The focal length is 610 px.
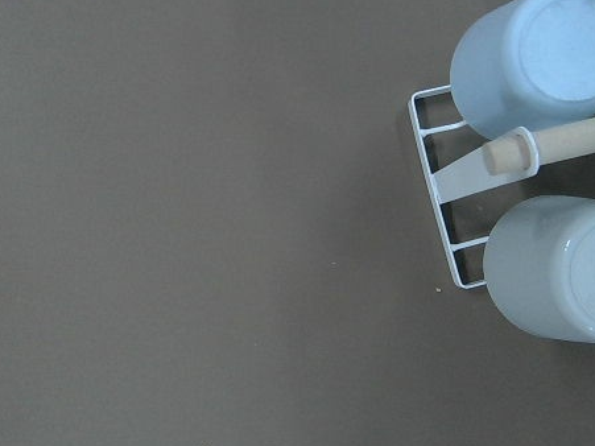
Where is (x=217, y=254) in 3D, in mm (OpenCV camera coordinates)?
(-53, 20, 409)

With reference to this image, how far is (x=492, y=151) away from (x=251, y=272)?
21.1 centimetres

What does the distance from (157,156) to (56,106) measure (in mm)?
77

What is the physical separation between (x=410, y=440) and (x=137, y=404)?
0.585 feet

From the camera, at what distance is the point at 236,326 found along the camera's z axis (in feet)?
1.333

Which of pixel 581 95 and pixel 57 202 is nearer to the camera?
pixel 581 95

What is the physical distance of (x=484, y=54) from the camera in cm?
27.7

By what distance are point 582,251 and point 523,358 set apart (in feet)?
0.570

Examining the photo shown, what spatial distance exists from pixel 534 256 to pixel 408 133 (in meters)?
0.163

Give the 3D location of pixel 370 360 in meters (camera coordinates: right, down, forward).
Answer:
(0.047, 0.090, 0.403)

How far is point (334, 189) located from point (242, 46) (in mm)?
116

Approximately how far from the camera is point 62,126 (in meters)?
0.414

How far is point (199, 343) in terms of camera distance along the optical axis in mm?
406

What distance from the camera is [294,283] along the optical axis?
407 millimetres

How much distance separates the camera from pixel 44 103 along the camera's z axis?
41.5cm

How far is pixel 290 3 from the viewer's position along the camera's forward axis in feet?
1.366

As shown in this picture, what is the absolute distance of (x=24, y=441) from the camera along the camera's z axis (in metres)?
0.405

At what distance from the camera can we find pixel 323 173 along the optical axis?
1.345ft

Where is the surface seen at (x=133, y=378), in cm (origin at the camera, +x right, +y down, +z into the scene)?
(-10.6, 10.1, 40.6)

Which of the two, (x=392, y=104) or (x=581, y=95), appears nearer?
(x=581, y=95)

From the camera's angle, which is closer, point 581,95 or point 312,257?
point 581,95
